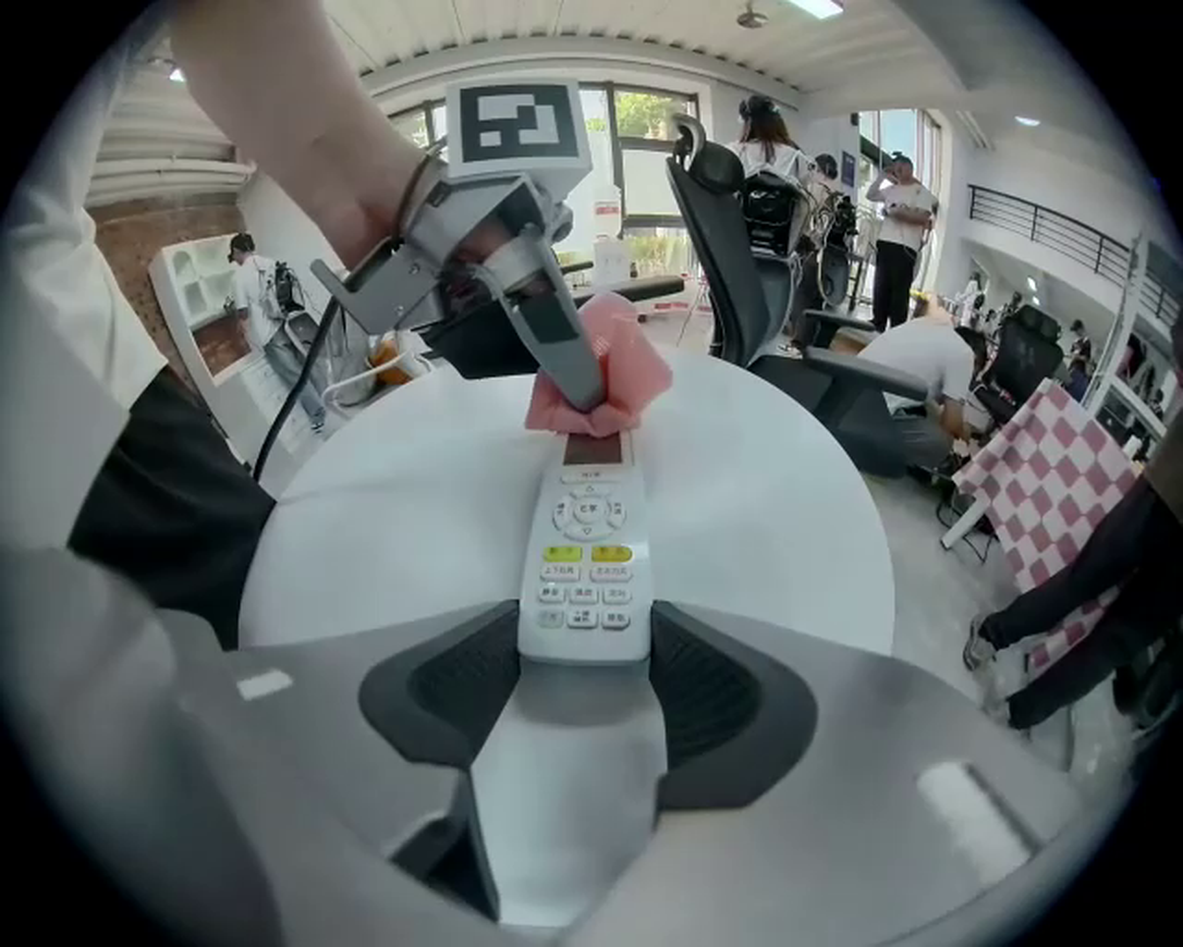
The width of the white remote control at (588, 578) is 4.9 cm.
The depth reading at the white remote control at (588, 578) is 10.3 cm.
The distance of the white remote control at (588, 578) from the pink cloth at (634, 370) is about 11.8 cm.
